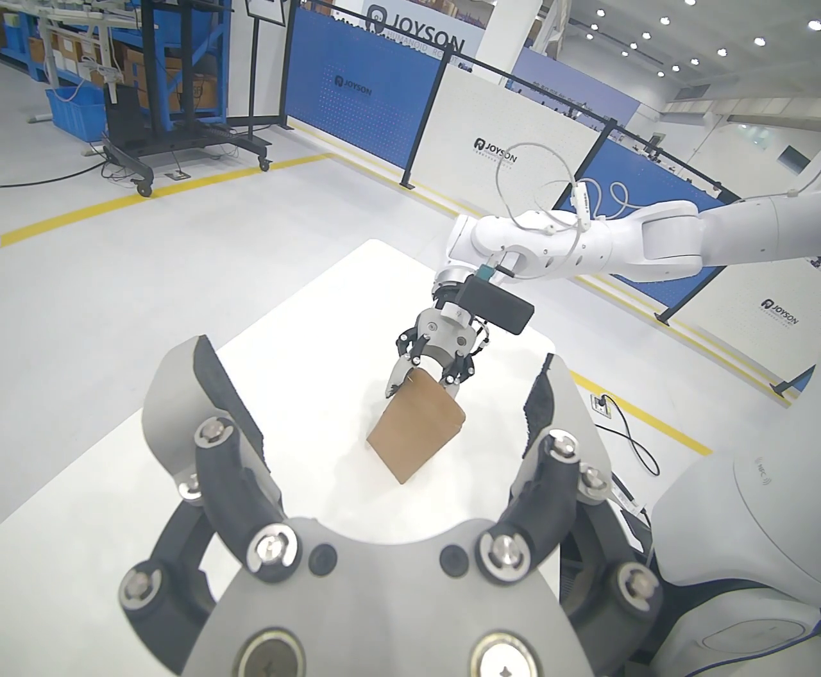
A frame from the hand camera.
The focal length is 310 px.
Depth of the carton located at (418, 431) from the viewer, in inches? Just the number.
14.4
Hey, how wide's the carton located at (418, 431), in inches? Just the number.
3.2
